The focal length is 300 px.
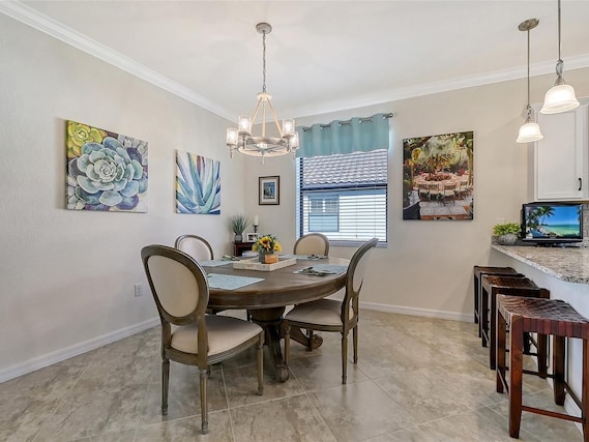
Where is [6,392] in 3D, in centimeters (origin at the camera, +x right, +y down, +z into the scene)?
(-187, 111, 190)

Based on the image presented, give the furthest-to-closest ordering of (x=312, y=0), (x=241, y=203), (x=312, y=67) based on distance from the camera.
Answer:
(x=241, y=203) → (x=312, y=67) → (x=312, y=0)

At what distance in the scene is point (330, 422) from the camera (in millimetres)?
1658

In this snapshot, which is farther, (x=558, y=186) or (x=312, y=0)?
(x=558, y=186)

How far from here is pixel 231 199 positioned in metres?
4.33

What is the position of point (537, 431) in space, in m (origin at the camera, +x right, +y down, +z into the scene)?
(1.29, 1.12, 1.61)

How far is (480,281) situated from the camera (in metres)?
2.77

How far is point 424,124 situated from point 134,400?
3.75 metres

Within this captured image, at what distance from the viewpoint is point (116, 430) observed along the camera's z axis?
1.58 metres

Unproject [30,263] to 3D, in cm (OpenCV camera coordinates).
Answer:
(-195, 31, 217)

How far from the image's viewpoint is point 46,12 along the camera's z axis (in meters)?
2.17

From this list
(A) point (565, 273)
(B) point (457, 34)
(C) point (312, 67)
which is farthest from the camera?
(C) point (312, 67)

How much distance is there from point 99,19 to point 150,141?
1.11m

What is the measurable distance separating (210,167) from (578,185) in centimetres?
383

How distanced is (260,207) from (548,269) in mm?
3540

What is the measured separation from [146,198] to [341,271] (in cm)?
214

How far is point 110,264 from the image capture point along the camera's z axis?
2.73 m

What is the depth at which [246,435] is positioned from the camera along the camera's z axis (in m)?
1.55

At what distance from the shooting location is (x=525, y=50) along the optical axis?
108 inches

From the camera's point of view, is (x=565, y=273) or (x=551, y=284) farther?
(x=551, y=284)

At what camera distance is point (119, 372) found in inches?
86.2

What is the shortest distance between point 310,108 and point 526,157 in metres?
2.53

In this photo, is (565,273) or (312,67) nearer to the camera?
(565,273)
